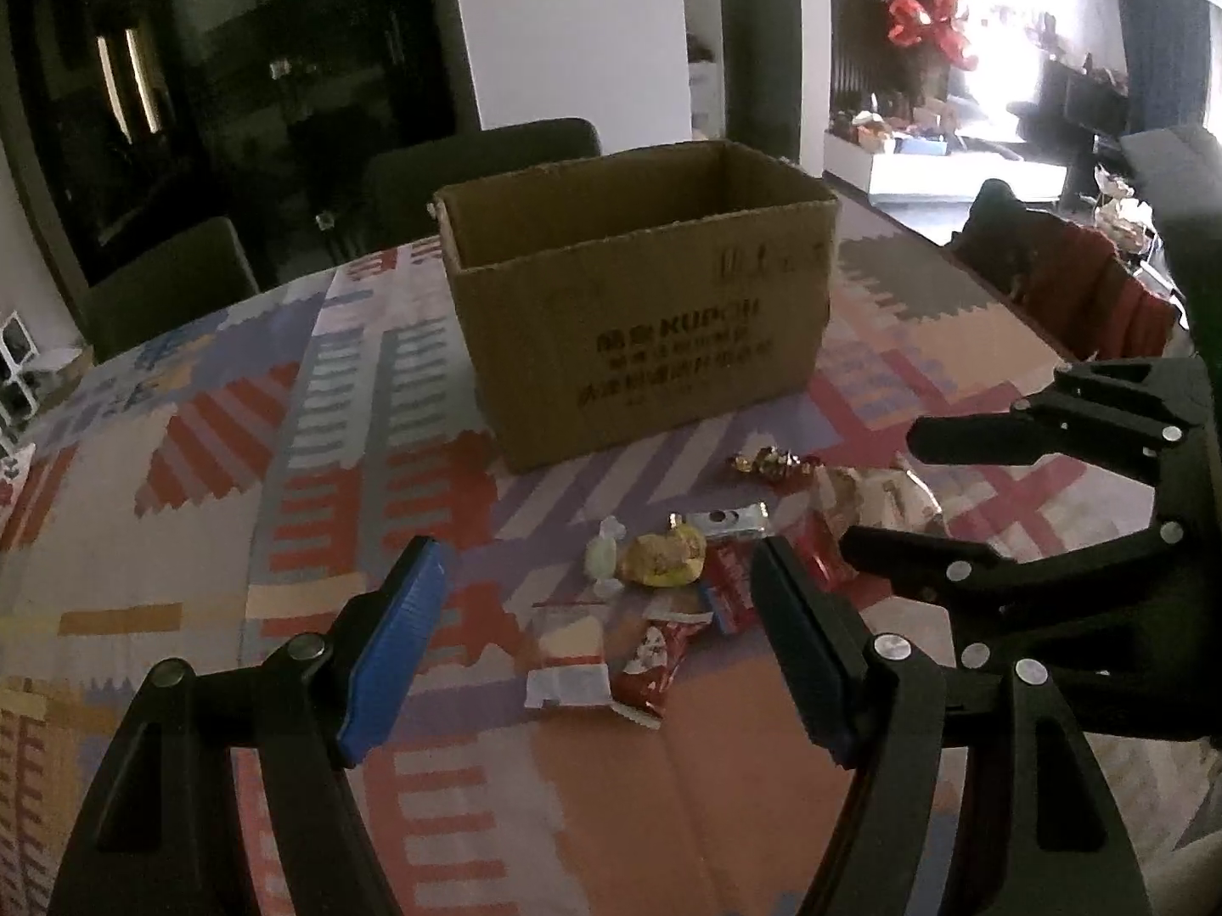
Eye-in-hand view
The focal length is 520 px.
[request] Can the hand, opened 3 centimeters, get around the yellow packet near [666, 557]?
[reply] no
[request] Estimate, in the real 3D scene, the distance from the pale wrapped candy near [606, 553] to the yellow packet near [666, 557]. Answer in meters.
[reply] around 0.034 meters
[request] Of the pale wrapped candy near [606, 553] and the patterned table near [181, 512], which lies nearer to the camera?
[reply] the pale wrapped candy
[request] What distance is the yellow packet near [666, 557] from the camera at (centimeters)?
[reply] around 26.9 centimeters
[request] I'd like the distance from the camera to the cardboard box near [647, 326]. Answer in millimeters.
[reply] around 288 millimeters
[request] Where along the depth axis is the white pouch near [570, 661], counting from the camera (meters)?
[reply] around 0.235 meters
